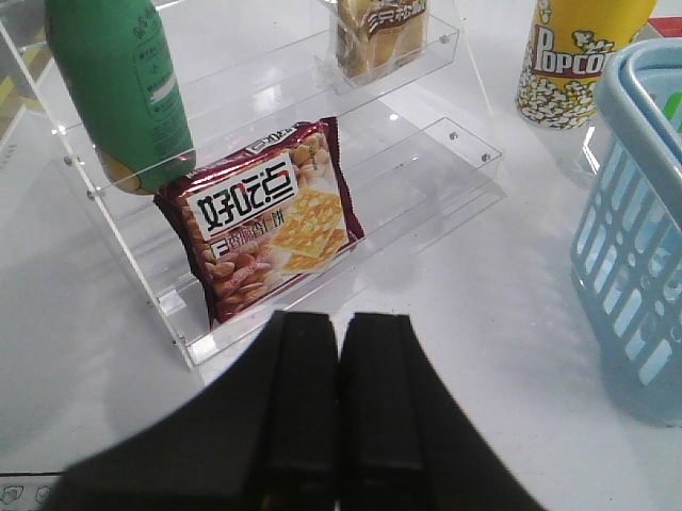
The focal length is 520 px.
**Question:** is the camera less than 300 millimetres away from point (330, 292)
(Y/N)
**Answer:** N

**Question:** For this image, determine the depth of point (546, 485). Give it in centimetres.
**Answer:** 34.6 centimetres

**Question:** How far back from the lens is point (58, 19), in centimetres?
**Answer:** 28.9 centimetres

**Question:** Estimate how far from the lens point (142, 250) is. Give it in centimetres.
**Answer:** 47.5 centimetres

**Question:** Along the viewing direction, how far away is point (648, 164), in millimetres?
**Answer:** 290 millimetres

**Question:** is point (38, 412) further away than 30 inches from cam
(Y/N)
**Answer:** N

